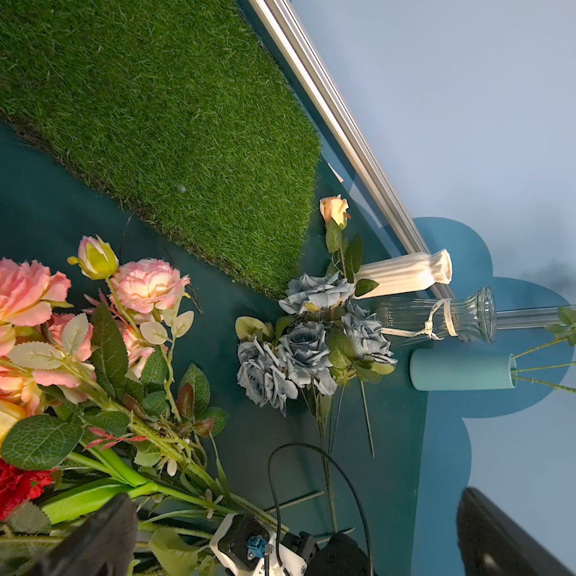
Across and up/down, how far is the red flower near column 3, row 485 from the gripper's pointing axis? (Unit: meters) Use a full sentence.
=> The sideways and vertical offset from the gripper's axis to the red flower near column 3, row 485 is 0.181 meters left and 0.089 meters down.
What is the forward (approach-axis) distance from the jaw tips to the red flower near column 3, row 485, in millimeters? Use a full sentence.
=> Moving straight along its axis, the tool tip reaches the level of the red flower near column 3, row 485 after 70 millimeters.
